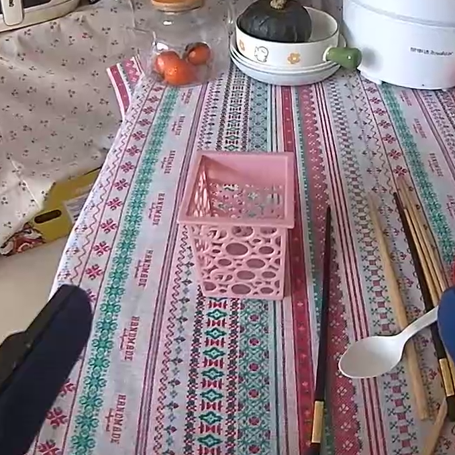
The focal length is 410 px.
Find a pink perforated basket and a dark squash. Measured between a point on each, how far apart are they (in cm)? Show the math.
Pink perforated basket: pixel (249, 245), depth ≈ 28.1 cm
Dark squash: pixel (279, 17), depth ≈ 52.8 cm
Gap in the image plane ≈ 25.9 cm
Depth gap = 52.8 − 28.1 = 24.7 cm
Straight-line distance = √(gap in the image plane² + depth gap²) = √(25.9² + 24.7²) = 35.8 cm
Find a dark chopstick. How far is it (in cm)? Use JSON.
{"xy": [327, 247], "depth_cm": 36.5}
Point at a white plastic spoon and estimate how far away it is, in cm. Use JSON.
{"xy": [368, 357], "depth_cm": 28.2}
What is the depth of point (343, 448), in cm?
23.0
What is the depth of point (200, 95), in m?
0.557
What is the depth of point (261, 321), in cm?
31.2
